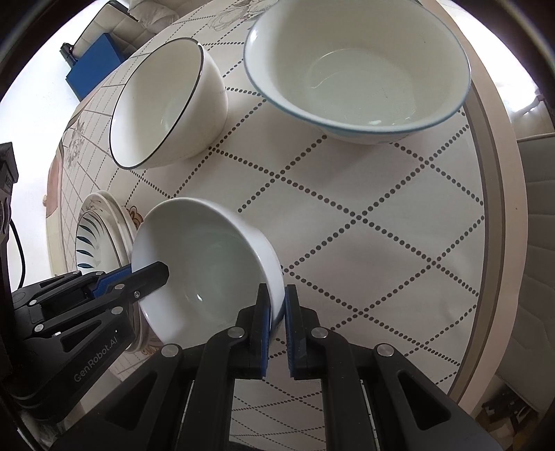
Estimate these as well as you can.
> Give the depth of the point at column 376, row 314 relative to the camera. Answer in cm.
13.3 cm
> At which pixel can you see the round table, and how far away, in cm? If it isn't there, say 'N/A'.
column 381, row 215, 12.6 cm
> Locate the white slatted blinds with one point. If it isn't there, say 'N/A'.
N/A
